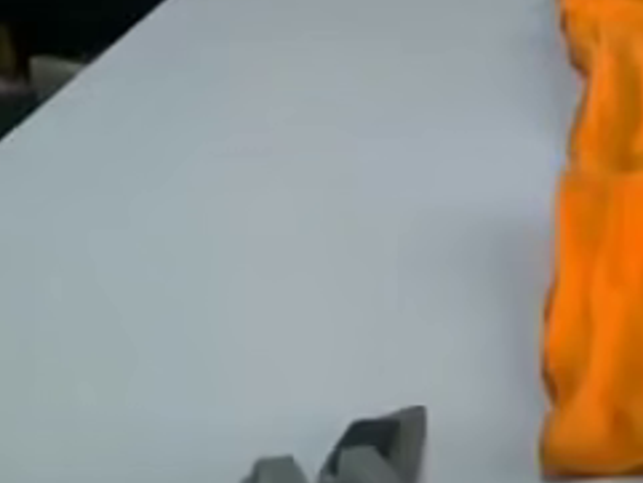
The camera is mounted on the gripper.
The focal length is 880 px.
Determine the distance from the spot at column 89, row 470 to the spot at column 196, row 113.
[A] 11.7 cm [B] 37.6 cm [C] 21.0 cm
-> [C] 21.0 cm
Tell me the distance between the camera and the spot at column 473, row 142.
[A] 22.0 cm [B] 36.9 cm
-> [B] 36.9 cm
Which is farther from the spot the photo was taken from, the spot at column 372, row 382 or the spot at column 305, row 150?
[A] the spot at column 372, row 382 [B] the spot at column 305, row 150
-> [B] the spot at column 305, row 150
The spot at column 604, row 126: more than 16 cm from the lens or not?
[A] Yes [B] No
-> [A] Yes
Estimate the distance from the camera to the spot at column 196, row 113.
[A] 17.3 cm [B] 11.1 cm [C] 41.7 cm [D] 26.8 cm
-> [C] 41.7 cm
